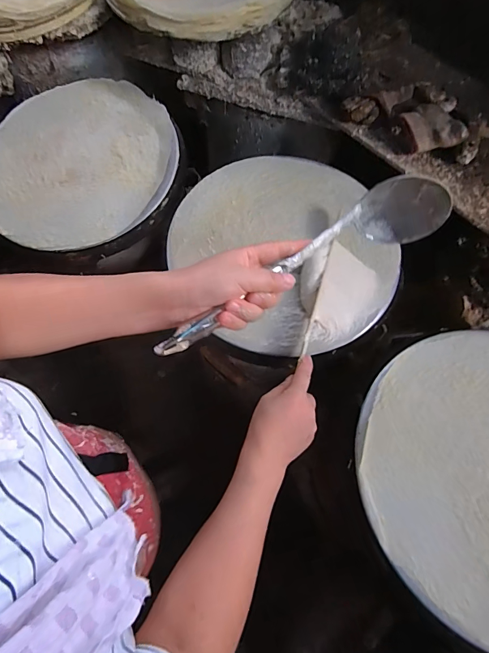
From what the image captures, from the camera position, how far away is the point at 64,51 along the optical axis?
71.3 cm

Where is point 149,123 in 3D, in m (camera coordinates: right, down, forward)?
(-0.179, -0.380, 0.650)

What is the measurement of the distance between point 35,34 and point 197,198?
0.47m

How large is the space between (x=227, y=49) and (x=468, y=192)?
1.707 feet

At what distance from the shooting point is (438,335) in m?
0.54

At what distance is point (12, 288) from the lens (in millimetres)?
304

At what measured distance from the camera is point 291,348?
0.53 meters

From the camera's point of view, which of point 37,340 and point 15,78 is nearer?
point 37,340

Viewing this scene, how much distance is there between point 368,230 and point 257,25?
0.51 m

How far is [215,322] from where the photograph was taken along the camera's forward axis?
0.33 m

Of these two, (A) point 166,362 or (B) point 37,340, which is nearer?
(B) point 37,340

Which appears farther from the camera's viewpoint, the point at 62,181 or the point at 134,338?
the point at 134,338

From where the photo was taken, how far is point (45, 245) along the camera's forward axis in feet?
1.91

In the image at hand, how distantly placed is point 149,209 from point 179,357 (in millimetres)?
809

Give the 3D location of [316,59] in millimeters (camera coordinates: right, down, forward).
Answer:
(132, -505, 670)

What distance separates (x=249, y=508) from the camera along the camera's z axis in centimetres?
36.9

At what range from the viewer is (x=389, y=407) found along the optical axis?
0.49 meters

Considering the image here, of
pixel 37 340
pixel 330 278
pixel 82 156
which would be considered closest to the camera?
pixel 37 340

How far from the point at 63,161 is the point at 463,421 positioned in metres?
0.75

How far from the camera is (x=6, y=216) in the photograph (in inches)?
23.80

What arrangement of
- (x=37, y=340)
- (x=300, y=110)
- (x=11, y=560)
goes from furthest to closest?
(x=300, y=110), (x=37, y=340), (x=11, y=560)

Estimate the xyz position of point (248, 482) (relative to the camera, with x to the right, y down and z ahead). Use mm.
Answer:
(3, 161, 383)

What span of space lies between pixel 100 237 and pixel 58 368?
0.89 m
